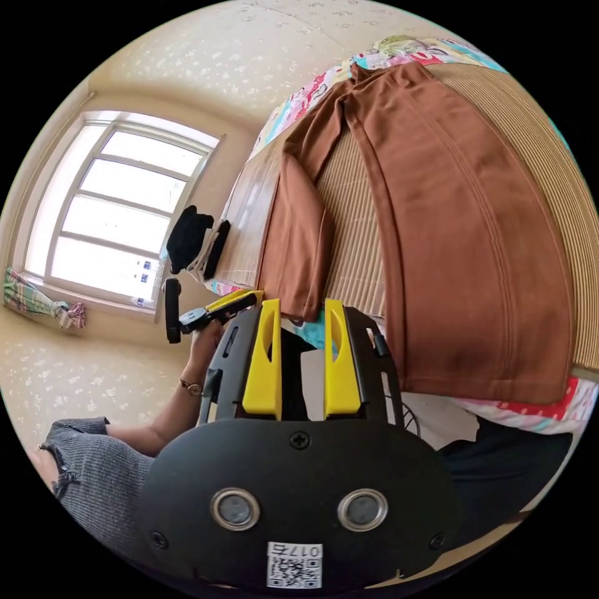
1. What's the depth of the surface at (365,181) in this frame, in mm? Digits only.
249
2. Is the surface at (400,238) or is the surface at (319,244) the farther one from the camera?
surface at (319,244)
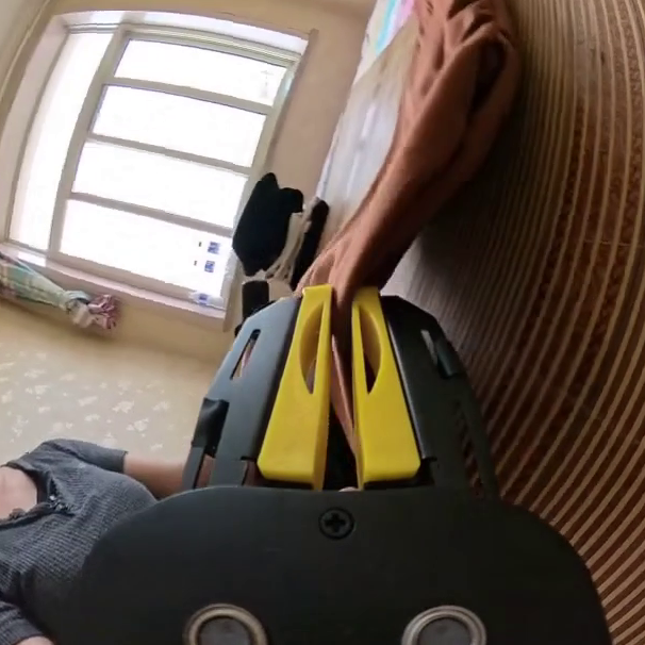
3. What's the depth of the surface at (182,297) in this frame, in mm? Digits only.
1912
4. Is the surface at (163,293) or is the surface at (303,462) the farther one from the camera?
surface at (163,293)
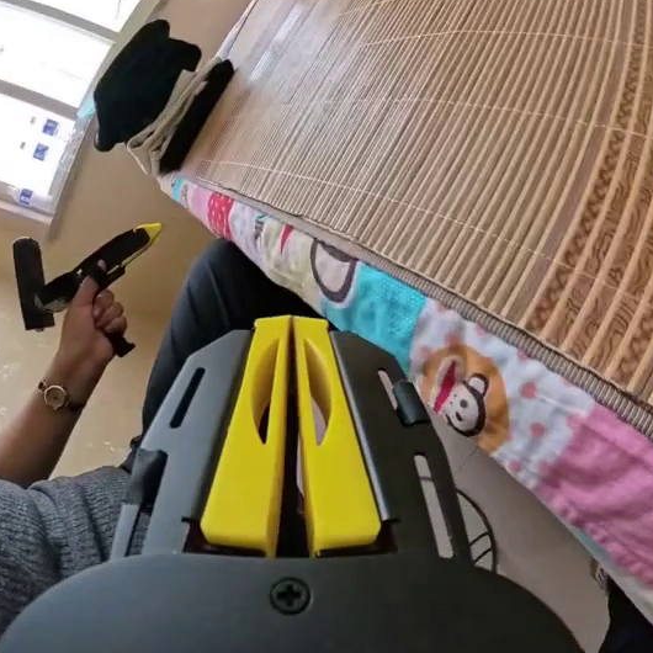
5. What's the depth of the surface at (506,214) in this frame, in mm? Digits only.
193
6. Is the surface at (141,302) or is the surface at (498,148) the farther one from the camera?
surface at (141,302)
